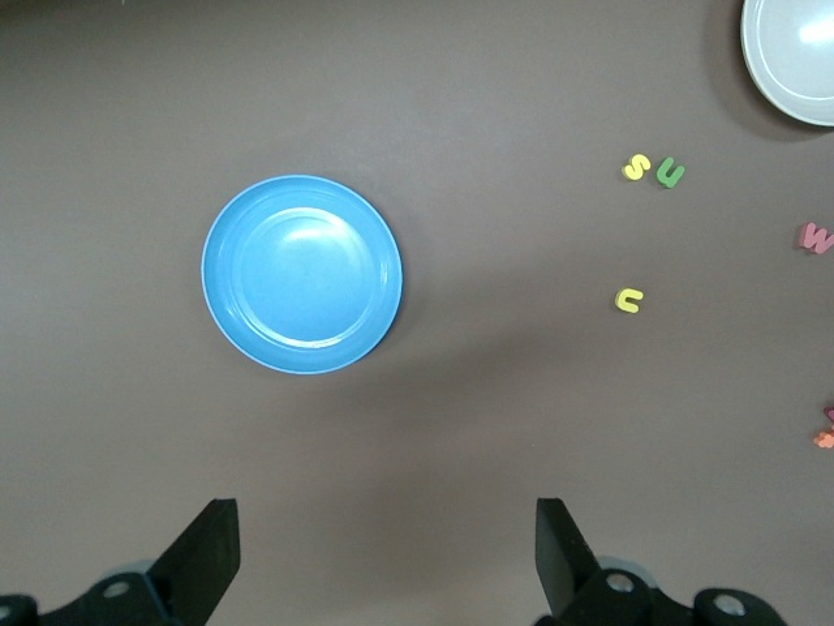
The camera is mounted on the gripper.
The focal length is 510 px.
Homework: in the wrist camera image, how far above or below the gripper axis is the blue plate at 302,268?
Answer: up 8.3 cm
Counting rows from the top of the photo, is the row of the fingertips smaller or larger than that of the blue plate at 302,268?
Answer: larger
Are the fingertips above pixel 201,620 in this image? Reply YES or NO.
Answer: YES
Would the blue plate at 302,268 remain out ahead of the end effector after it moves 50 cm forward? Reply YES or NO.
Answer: NO
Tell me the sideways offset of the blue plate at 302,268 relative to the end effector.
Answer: left 11.1 cm
